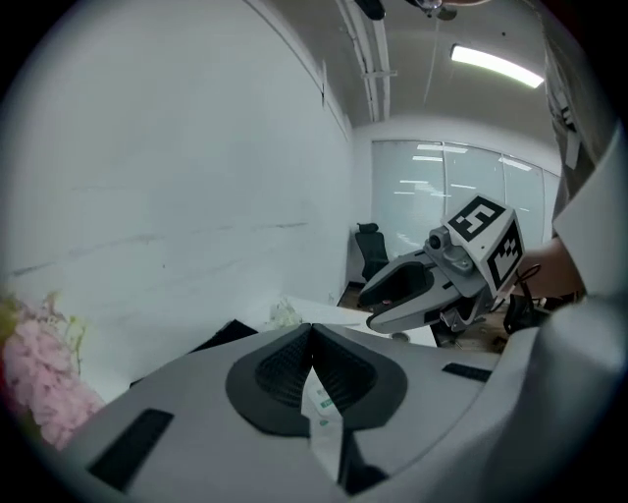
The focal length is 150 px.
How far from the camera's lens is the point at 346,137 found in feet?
5.121

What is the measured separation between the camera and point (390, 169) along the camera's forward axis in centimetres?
182.8

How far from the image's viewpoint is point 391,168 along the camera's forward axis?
1.821 m

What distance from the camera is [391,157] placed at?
178.9 centimetres

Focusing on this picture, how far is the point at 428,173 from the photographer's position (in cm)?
162.0

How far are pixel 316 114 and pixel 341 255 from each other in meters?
1.383

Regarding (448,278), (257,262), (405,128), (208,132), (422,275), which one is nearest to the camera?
(448,278)

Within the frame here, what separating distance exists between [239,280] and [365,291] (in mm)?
381

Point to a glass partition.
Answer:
(461,178)

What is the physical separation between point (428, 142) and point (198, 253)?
9.075 feet

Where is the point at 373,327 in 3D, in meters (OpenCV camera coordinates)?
(0.064, 0.081, 0.139)

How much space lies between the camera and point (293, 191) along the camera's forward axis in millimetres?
657

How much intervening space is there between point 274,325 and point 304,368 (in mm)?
283

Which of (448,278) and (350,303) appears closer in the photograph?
(448,278)

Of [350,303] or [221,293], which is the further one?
[350,303]

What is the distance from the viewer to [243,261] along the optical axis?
1.424ft

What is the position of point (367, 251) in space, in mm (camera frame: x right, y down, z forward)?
(670, 15, 1746)

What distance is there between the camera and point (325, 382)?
8.1cm
